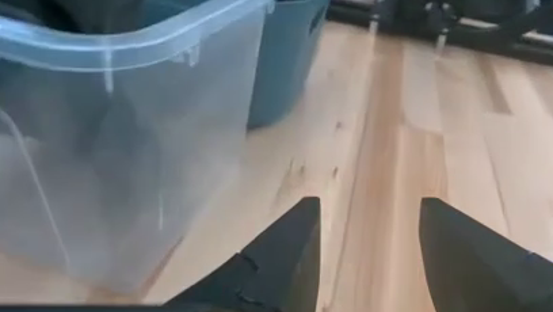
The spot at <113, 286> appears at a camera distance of 253 millimetres.
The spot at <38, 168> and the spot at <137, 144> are 45 millimetres apart.
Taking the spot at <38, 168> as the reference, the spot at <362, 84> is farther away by 287 millimetres.
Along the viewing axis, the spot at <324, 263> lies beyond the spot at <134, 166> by 62 millimetres.
